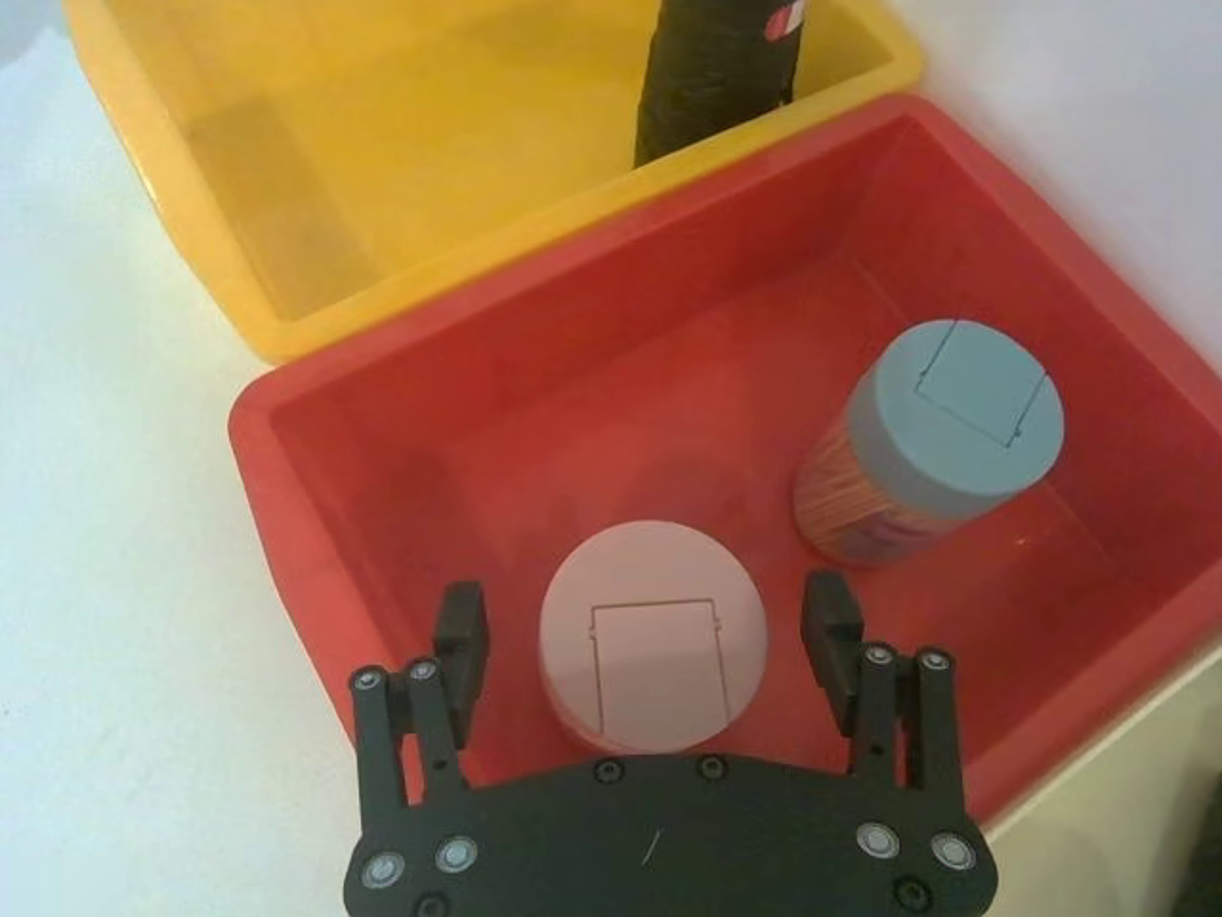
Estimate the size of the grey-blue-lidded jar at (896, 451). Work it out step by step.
Real size: about 8.6 cm
Endpoints: (795, 513), (1040, 365)
Apparent size = sqrt((1040 - 795)^2 + (513 - 365)^2) = 286 px
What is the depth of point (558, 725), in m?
0.227
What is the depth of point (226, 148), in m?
0.298
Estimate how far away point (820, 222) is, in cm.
27.1
